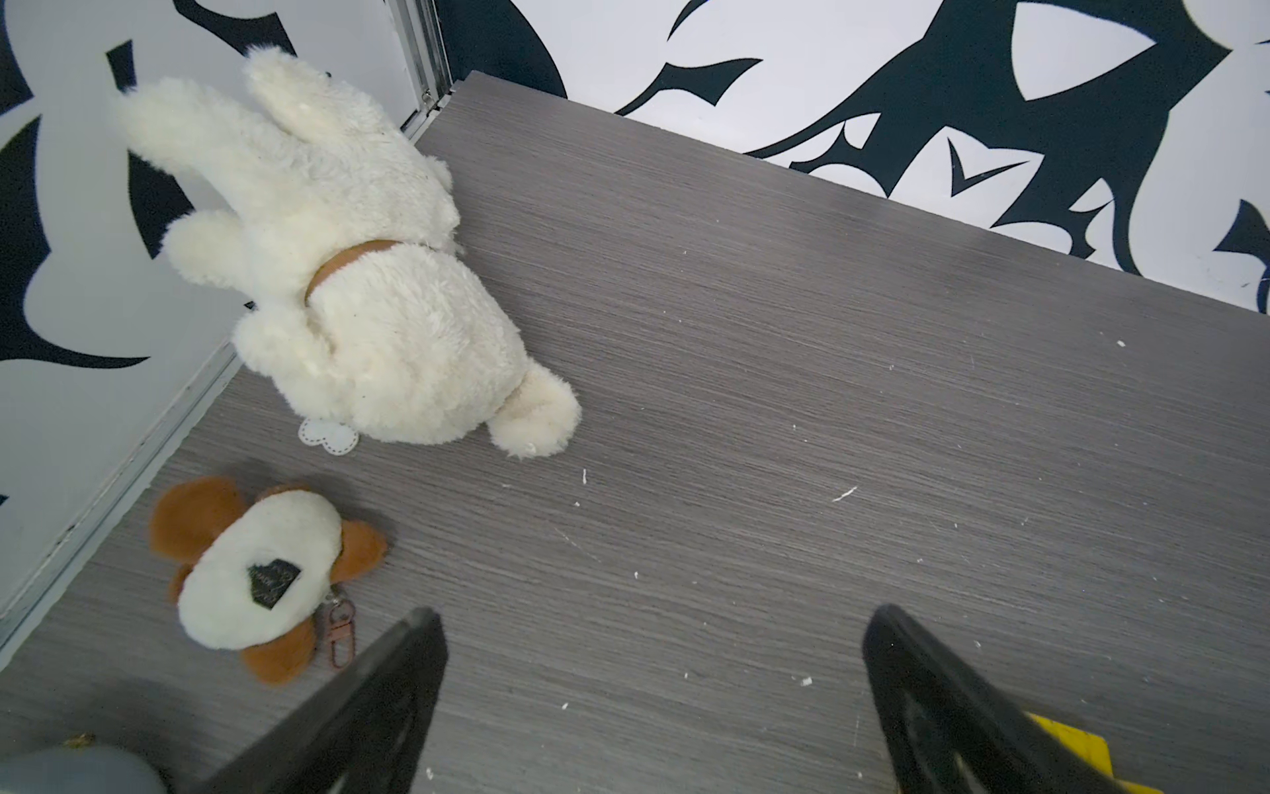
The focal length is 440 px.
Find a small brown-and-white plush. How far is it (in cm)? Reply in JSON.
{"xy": [262, 558], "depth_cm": 22.4}
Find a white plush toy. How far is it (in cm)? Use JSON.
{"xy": [377, 332], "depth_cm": 22.0}
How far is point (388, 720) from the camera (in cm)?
7.5
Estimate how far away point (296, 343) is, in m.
0.206
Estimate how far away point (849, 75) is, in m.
0.445
